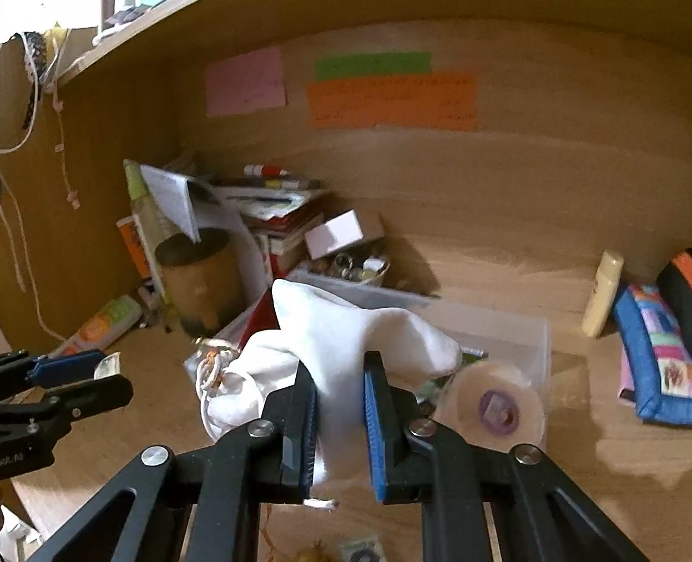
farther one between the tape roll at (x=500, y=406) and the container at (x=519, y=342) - the container
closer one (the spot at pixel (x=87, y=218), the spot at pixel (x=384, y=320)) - the spot at pixel (x=384, y=320)
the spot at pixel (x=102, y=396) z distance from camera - 139 mm
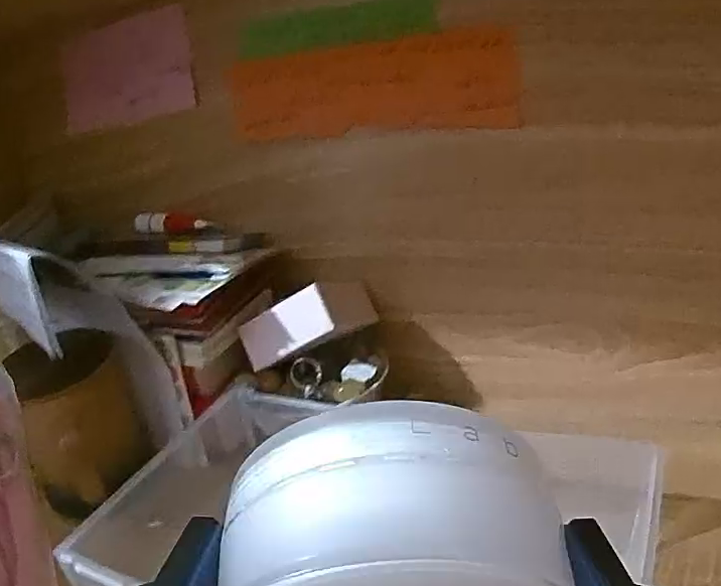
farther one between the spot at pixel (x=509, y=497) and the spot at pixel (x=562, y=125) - the spot at pixel (x=562, y=125)
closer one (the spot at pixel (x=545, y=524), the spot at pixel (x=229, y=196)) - the spot at pixel (x=545, y=524)
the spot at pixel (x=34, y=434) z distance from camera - 360 mm
